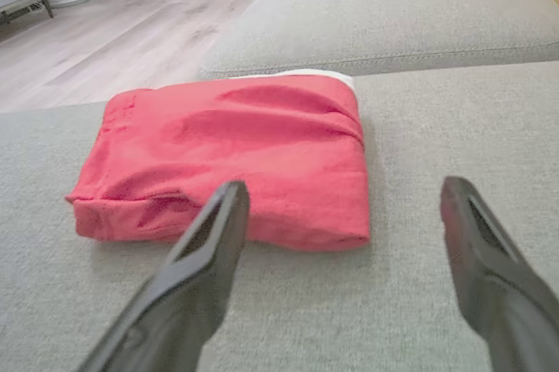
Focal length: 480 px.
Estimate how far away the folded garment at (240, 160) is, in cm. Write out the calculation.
Physical size ≈ 16.2 cm
Endpoints: (86, 160), (366, 160)
Size in pixels = 366 - 86 = 280 px
Depth = focal length × physical size / size in pixels = 480 × 16.2 / 280 = 27.8 cm
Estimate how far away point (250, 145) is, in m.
0.264
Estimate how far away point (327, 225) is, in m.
0.219
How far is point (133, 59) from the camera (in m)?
1.905
